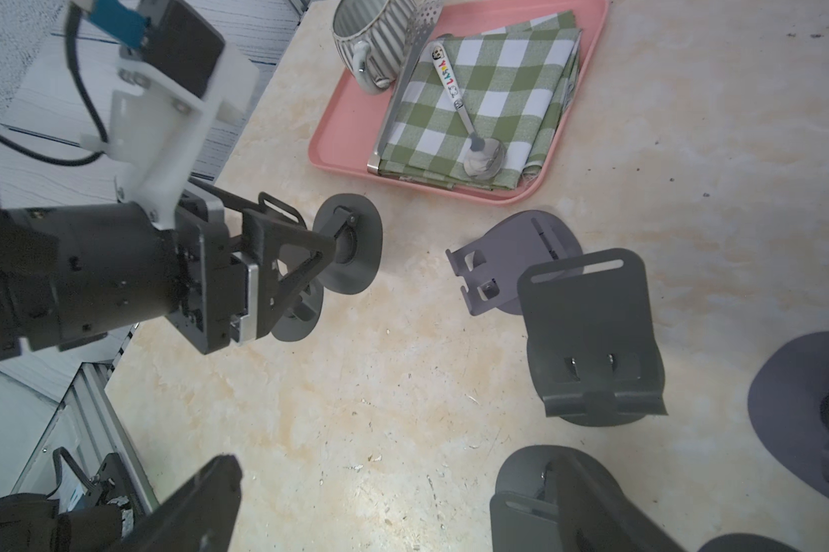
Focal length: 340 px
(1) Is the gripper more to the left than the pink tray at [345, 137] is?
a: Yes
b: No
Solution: b: No
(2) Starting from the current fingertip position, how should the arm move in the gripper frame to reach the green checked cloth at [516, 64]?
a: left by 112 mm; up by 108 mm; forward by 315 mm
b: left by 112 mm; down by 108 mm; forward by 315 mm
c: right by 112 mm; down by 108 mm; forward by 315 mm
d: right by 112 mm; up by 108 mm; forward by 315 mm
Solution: d: right by 112 mm; up by 108 mm; forward by 315 mm
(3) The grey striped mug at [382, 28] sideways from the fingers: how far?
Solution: left by 19 mm
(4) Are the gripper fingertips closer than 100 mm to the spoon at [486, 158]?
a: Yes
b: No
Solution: b: No
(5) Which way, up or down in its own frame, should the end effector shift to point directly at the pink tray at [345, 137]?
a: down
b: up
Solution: b: up
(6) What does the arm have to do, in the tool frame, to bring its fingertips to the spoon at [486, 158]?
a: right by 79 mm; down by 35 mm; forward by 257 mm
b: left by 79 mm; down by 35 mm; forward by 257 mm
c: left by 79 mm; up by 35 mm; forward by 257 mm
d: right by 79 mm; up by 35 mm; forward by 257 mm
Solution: d: right by 79 mm; up by 35 mm; forward by 257 mm
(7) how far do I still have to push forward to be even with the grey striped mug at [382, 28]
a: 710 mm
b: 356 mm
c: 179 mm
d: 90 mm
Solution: b: 356 mm
